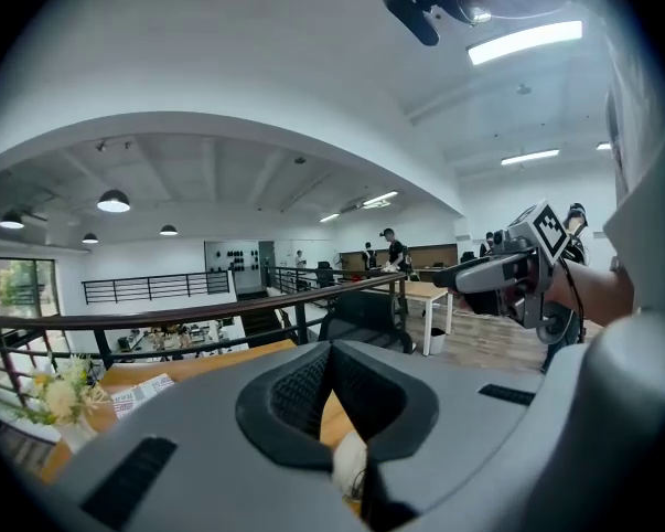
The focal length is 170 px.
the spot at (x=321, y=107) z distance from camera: 123.4 cm
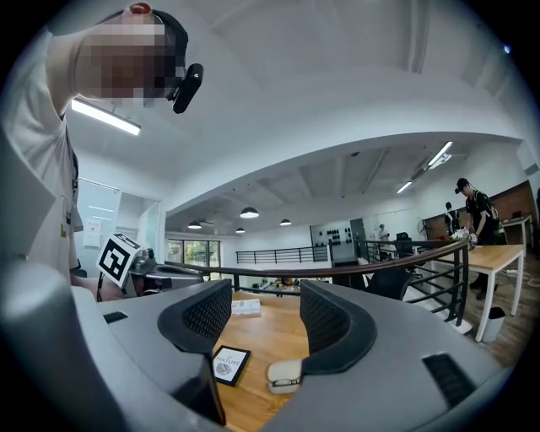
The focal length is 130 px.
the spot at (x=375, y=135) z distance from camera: 99.5 cm
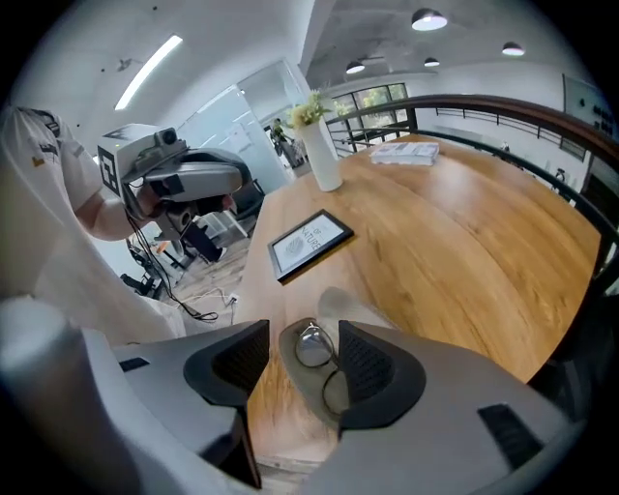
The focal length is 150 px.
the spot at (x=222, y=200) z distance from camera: 17.0 cm
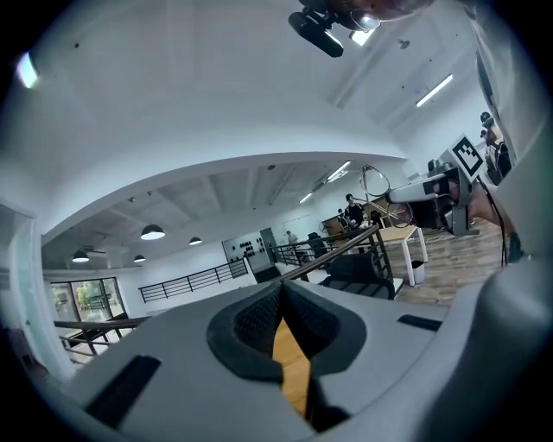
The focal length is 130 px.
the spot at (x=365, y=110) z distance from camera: 258.7 cm
